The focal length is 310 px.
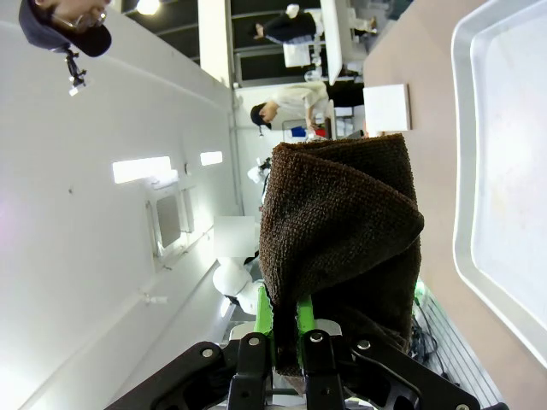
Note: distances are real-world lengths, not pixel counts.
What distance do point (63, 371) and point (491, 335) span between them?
227.9cm

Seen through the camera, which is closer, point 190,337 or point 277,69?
point 190,337

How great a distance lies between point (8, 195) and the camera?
1.321 meters

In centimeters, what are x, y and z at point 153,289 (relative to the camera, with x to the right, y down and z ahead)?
(-118.3, 77.5, 286.2)

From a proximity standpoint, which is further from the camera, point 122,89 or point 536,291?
point 122,89

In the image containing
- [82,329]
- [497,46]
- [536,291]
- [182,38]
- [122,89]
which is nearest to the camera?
[536,291]

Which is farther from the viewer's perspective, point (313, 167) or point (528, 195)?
point (528, 195)

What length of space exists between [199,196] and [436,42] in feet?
12.993

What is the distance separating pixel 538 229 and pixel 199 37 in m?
6.199

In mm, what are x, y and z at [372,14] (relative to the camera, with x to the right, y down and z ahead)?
(1256, -2511, 3278)

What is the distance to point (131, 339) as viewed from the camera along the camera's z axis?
7.844 ft

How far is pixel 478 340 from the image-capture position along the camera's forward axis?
1.208ft

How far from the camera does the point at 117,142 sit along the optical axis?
2.434 meters

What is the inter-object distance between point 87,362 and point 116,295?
2.101ft

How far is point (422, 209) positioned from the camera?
2.046 ft

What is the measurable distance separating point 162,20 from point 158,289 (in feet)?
15.862

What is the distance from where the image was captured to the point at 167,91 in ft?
10.922

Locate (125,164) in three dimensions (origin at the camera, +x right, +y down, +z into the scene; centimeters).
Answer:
(-132.0, -41.9, 254.8)

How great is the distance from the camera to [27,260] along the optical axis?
1437 mm

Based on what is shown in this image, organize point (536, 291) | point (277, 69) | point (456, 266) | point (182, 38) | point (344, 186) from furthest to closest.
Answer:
point (277, 69), point (182, 38), point (456, 266), point (536, 291), point (344, 186)

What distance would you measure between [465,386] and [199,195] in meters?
3.953

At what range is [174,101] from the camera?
351.5cm

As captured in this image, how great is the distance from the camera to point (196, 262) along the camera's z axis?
395.3cm
